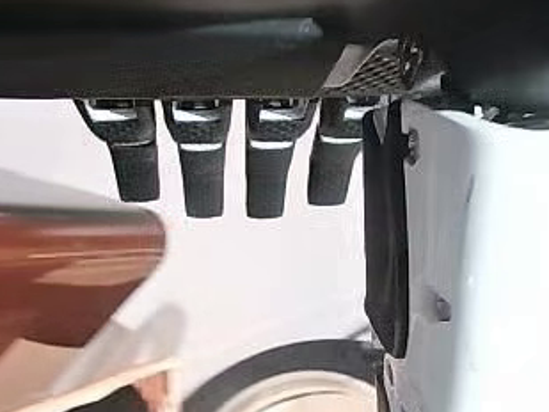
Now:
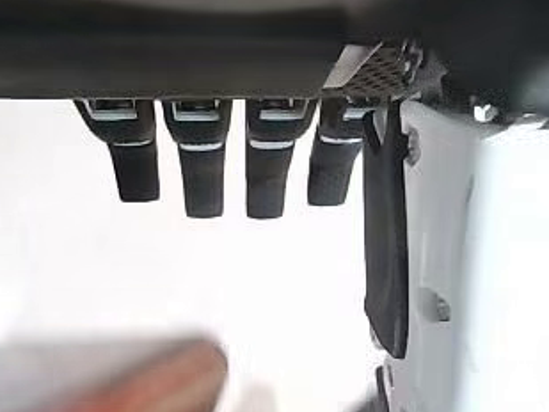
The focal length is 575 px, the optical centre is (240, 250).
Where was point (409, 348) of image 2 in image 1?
on the gripper
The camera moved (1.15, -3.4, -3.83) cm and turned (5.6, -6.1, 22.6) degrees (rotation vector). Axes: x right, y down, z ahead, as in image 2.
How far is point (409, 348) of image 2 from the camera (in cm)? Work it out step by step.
Same point in image 1: it moves with the camera, so can't triangulate
Depth ≈ 7.8 cm
